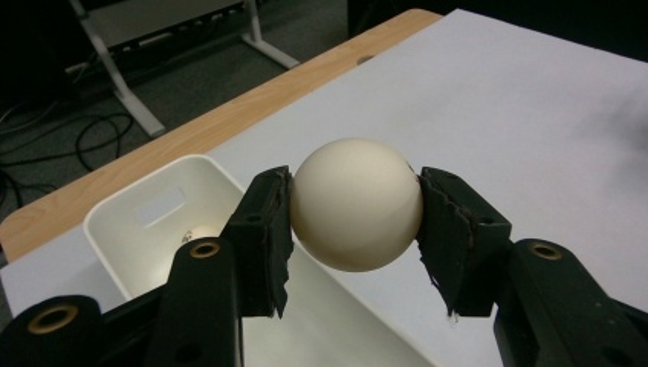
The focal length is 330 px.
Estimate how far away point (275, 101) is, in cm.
50.3
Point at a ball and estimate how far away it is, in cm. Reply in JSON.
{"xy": [356, 196], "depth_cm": 9.1}
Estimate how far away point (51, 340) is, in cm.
5.0
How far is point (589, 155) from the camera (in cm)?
38.4
